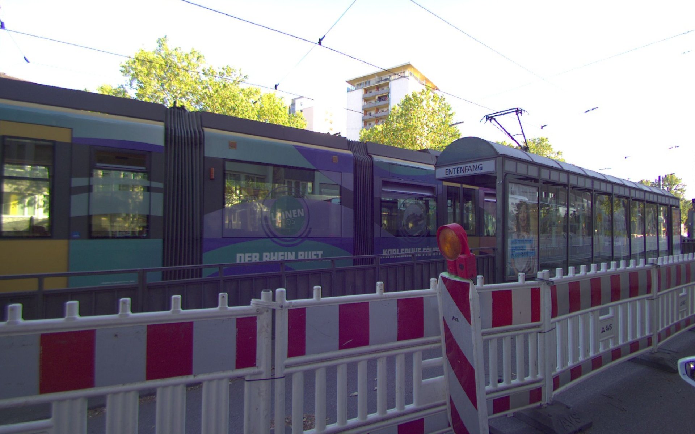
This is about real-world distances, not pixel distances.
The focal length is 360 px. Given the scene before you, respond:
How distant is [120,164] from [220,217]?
1550mm

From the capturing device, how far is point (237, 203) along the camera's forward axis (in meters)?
5.99

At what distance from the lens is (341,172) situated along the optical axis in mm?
7264

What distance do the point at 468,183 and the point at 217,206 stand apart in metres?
6.11

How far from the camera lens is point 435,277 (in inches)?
222

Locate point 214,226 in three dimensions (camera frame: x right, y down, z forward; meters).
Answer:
(-2.20, 0.12, 5.78)

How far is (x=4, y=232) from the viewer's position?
4456 mm

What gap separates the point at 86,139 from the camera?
16.0 feet

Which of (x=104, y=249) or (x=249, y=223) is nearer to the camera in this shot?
(x=104, y=249)

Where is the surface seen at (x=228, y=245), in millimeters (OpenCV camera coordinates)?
(-2006, 416, 5907)

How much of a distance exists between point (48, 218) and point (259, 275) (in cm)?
295

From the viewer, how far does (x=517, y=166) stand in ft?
23.3

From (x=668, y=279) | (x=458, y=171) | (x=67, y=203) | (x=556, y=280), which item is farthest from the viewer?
(x=556, y=280)

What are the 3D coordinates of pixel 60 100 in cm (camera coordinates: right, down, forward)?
(-400, -159, 493)

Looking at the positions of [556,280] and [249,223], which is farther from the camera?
[556,280]

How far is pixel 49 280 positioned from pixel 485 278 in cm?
667

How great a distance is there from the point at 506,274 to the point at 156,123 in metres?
6.61

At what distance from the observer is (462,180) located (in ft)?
28.3

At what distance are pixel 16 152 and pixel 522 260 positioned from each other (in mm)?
8274

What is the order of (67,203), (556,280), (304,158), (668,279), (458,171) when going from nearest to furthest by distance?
(668,279), (67,203), (304,158), (458,171), (556,280)

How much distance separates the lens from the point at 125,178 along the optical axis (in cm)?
516

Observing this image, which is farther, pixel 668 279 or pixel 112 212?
pixel 112 212

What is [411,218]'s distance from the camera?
8.45 metres
